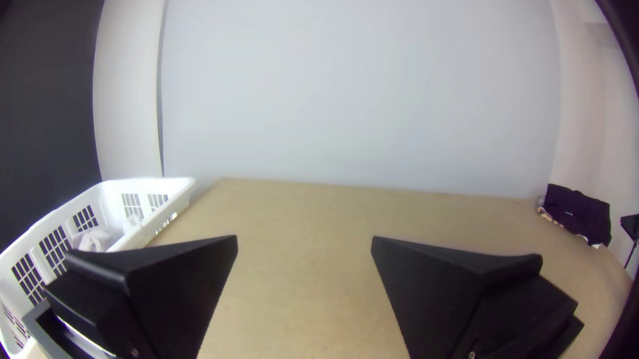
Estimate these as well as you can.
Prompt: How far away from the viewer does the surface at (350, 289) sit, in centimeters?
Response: 24.0

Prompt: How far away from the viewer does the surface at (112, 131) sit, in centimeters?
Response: 82.3

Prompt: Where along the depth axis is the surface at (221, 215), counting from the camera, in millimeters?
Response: 381

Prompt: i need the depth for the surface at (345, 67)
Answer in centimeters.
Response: 63.7

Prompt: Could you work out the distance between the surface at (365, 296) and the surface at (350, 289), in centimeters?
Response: 2.0

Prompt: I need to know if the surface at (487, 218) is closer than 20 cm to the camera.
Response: nope

